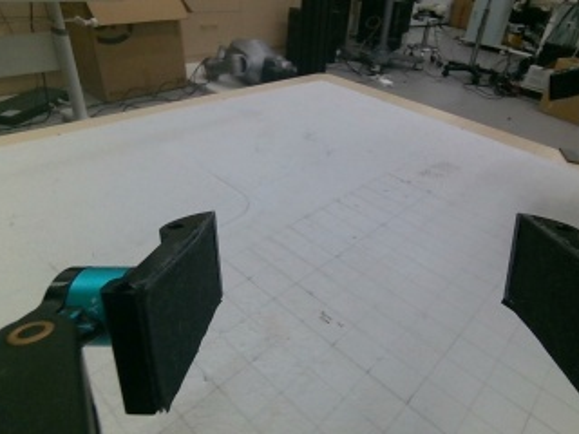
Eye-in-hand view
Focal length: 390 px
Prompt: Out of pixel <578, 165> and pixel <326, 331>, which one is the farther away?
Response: pixel <578, 165>

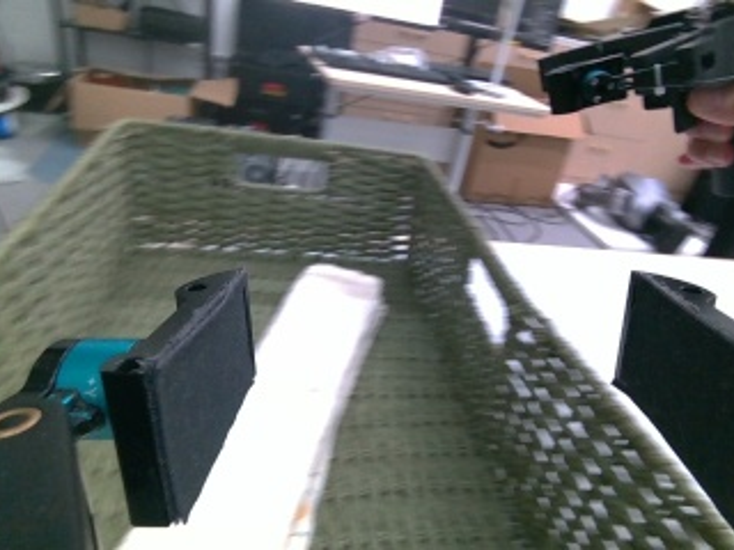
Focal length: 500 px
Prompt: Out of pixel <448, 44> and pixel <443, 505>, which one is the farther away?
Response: pixel <448, 44>

